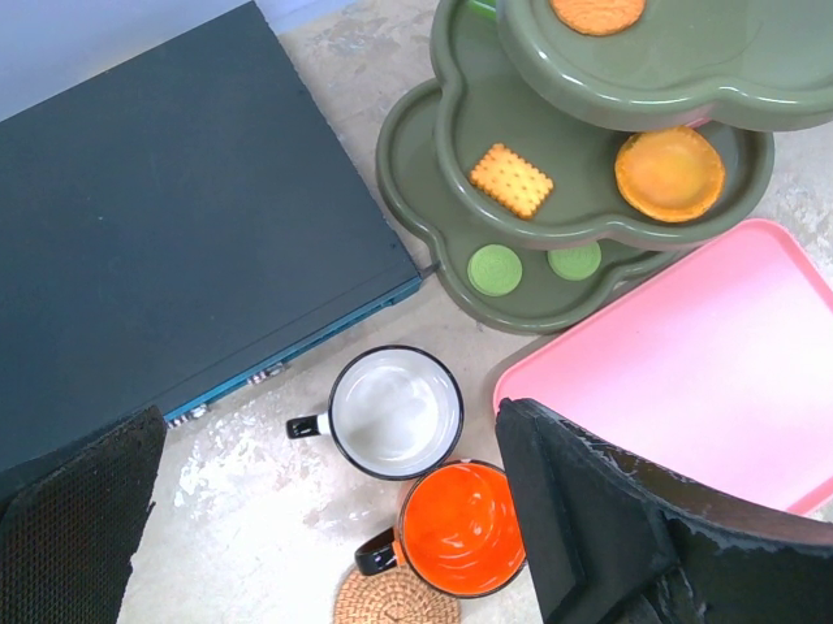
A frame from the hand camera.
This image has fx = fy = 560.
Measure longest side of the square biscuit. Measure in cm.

4.6

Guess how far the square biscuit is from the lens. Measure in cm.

34.9

